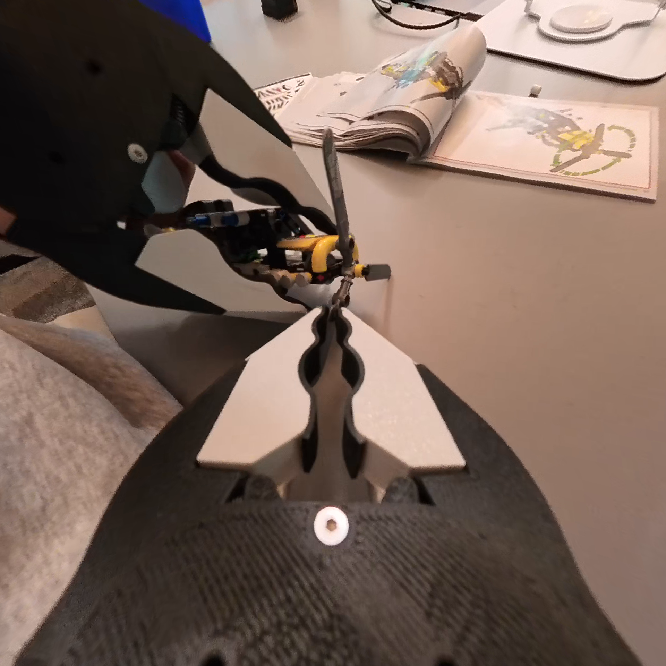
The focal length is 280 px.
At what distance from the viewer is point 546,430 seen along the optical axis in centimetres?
16.0

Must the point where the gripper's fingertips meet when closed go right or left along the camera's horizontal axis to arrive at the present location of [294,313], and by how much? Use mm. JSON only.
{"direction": "left", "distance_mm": 22}

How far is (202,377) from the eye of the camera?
202mm

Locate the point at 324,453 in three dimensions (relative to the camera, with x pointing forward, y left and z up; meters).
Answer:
(0.169, 0.005, -0.073)

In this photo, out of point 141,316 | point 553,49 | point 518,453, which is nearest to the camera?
point 518,453

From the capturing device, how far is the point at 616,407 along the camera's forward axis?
160 mm

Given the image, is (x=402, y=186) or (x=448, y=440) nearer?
(x=448, y=440)

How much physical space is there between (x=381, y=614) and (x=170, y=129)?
0.495 feet

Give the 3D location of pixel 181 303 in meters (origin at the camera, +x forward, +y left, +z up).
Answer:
(0.123, 0.067, 0.013)

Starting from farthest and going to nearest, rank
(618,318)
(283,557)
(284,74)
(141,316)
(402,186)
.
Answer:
1. (284,74)
2. (402,186)
3. (141,316)
4. (618,318)
5. (283,557)

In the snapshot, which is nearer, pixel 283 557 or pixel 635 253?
pixel 283 557

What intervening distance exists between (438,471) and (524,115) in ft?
1.208

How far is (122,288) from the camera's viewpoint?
109 millimetres

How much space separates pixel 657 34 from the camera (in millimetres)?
305

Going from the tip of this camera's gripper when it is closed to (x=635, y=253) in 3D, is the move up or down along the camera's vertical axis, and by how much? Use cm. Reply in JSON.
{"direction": "up", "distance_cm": 4.2}

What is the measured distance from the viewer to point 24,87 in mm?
80

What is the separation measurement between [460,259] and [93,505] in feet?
0.862

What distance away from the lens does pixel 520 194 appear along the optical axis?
0.782 ft

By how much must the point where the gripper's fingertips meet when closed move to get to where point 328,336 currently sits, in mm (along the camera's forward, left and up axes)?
(50, 3, -17)

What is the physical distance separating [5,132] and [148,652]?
0.426ft

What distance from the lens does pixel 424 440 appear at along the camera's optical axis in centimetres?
6.9

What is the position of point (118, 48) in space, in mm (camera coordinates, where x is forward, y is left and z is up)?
(89, 69, 91)

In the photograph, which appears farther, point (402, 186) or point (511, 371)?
point (402, 186)

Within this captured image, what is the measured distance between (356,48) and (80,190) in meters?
0.475

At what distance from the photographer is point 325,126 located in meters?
0.303

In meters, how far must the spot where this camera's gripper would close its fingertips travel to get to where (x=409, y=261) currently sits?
0.102

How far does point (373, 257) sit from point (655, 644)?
247 mm
